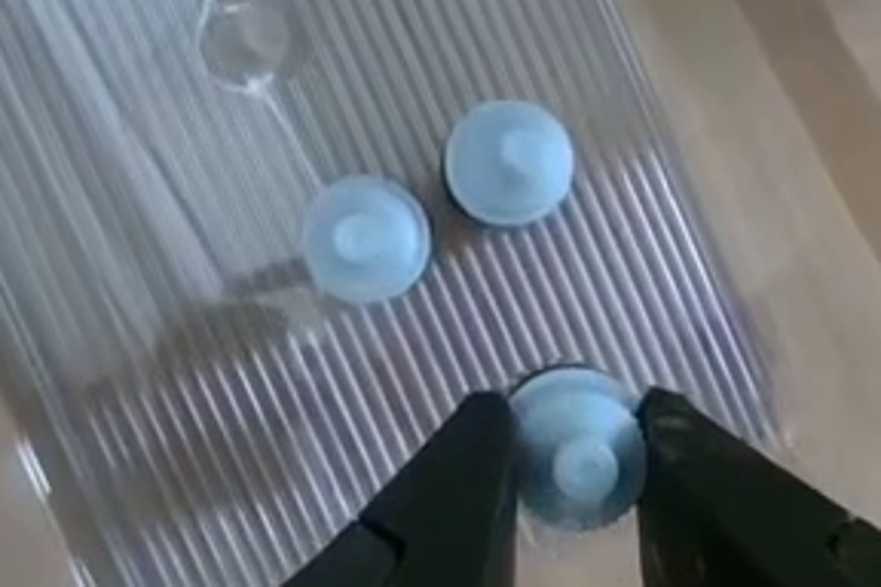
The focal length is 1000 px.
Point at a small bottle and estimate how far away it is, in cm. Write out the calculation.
Location: (365, 230)
Edges: (365, 175), (365, 304)
Size in pixels = 304 - 175 = 129 px
Actual size ~ 2.1 cm
Depth = focal length * actual size / size in pixels = 1000 * 2.1 / 129 = 16.3 cm
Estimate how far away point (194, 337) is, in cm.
17.0
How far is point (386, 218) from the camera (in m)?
0.161
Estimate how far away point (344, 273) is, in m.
0.159
